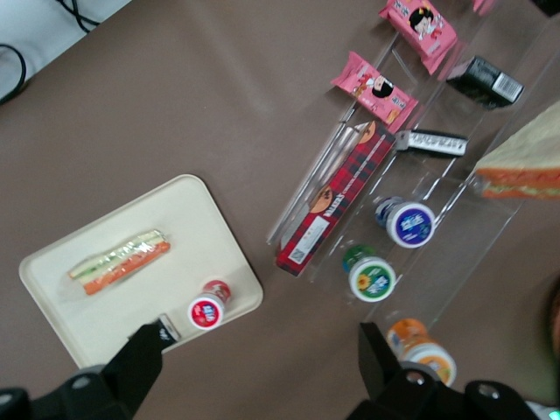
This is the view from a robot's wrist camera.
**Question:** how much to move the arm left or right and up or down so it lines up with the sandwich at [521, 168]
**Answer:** Right 0.257m; up 0.072m.

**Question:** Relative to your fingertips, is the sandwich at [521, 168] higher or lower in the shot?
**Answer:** Higher.

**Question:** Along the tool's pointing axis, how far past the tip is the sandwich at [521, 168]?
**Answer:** Around 0.205m.

